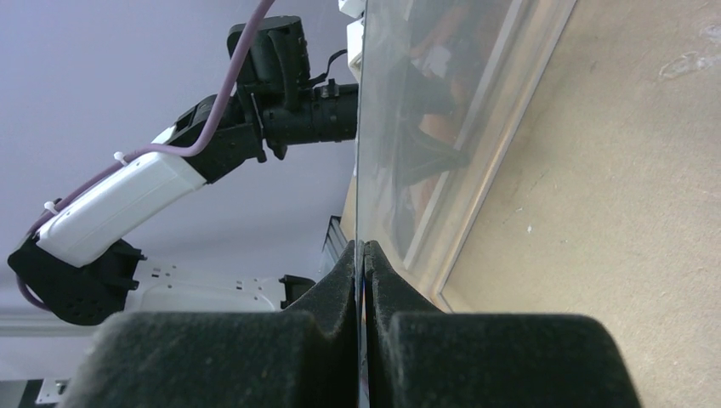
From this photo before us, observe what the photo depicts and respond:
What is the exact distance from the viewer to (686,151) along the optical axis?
21.7 centimetres

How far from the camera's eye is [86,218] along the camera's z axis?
0.368 m

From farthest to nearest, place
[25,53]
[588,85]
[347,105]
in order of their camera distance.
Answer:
[25,53] > [347,105] > [588,85]

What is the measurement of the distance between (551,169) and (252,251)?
0.678 m

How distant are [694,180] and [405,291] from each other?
8.62 inches

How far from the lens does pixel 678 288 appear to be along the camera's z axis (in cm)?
21.3

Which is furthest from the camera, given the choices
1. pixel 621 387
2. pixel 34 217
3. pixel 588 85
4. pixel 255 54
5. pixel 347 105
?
pixel 34 217

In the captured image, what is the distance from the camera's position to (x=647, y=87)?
0.793 ft

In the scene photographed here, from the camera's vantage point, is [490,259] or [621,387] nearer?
[621,387]

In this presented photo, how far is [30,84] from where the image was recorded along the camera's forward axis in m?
0.587

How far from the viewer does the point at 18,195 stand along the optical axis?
2.127ft

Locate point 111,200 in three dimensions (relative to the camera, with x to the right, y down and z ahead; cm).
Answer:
(-25.5, -1.0, 36.4)

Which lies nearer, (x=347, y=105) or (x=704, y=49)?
(x=704, y=49)

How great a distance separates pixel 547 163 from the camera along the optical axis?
1.017ft

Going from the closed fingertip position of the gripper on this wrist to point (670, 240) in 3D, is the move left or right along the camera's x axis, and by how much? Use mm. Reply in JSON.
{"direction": "right", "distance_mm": 184}

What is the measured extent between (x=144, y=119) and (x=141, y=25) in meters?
0.155

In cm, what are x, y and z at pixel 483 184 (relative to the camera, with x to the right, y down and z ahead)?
(11.9, -2.6, 38.0)

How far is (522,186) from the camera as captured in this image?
0.332 meters

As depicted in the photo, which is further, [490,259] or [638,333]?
[490,259]

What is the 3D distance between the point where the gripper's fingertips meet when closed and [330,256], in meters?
0.692

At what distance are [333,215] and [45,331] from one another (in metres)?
0.633

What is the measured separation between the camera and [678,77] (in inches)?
8.87

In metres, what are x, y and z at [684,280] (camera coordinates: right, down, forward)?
(0.183, 0.040, 0.210)

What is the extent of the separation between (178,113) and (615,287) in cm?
70.4

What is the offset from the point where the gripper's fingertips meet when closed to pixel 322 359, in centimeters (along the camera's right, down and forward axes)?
(-0.4, 0.3, -10.5)

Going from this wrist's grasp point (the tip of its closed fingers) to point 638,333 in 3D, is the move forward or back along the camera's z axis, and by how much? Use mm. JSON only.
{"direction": "forward", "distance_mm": 80}

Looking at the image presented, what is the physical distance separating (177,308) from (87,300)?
0.310 feet
